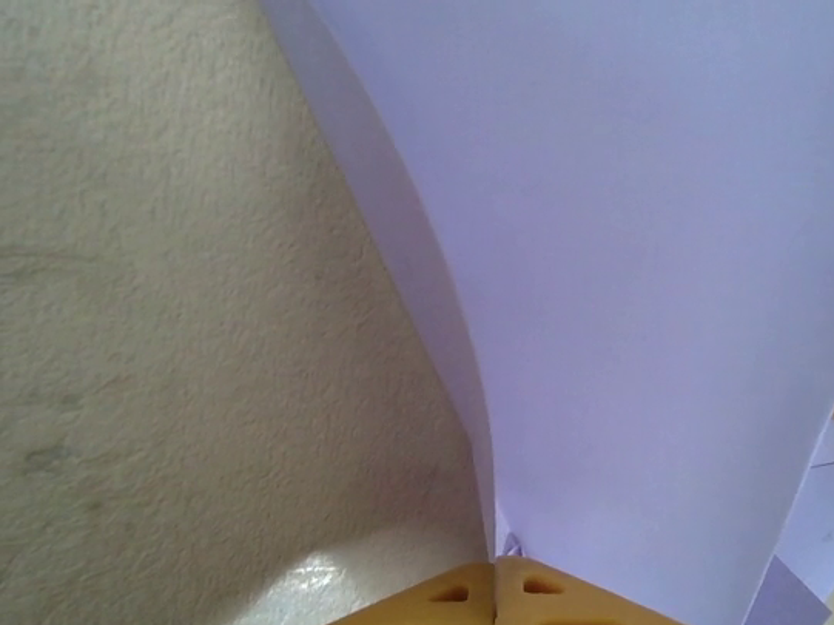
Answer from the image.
left or right to line up w/ the paper at column 669, row 192?
Answer:
Right.
Using the camera on my hand, how far up or down is the paper at column 669, row 192 from where I point, in inches?
Answer:
Up 2 inches.
